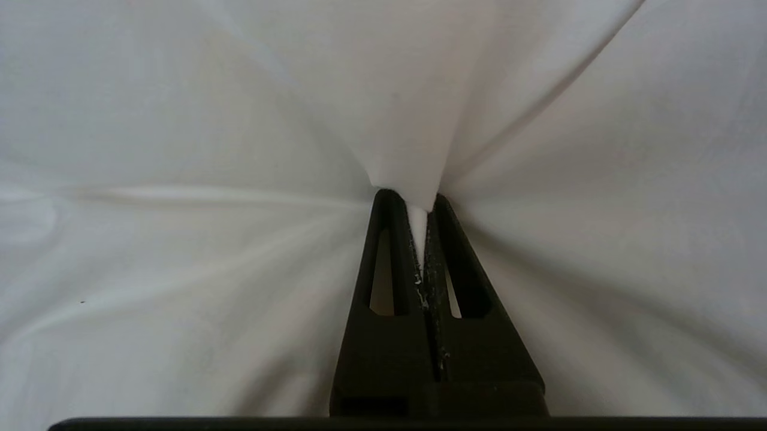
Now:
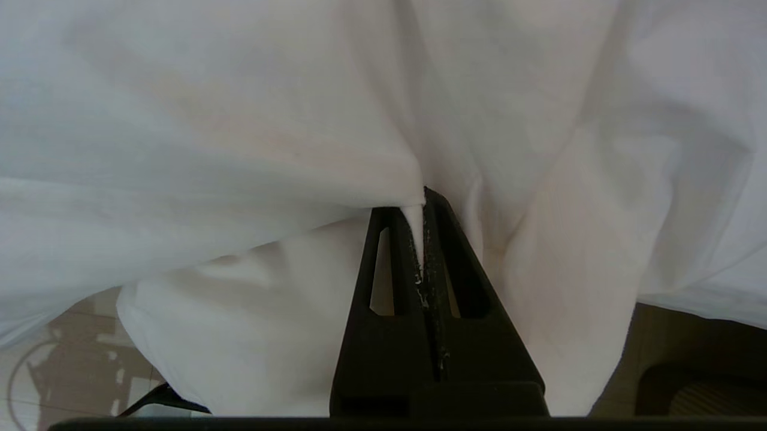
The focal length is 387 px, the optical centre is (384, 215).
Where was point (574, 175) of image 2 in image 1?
out of view
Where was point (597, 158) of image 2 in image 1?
out of view
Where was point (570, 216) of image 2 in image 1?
out of view
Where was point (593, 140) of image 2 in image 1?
out of view
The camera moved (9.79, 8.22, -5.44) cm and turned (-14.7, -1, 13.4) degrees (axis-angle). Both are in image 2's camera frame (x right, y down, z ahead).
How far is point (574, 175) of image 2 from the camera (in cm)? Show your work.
Match in image 1: out of view, so can't triangulate
Depth ≈ 21.5 cm
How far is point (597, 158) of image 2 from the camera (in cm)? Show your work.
Match in image 1: out of view, so can't triangulate
Depth ≈ 21.6 cm
